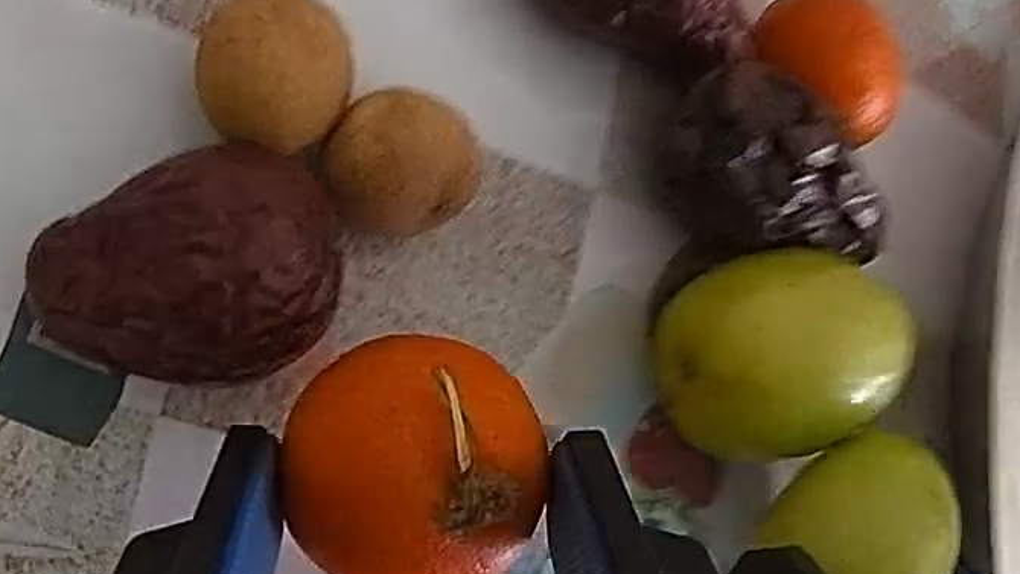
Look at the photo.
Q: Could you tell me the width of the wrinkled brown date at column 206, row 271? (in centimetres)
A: About 3cm
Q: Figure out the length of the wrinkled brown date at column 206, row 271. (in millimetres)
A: About 43mm
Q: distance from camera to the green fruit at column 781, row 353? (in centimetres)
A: About 15cm
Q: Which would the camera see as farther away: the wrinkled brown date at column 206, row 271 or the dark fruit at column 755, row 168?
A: The dark fruit
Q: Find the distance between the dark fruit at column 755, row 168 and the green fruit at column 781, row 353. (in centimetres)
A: About 3cm
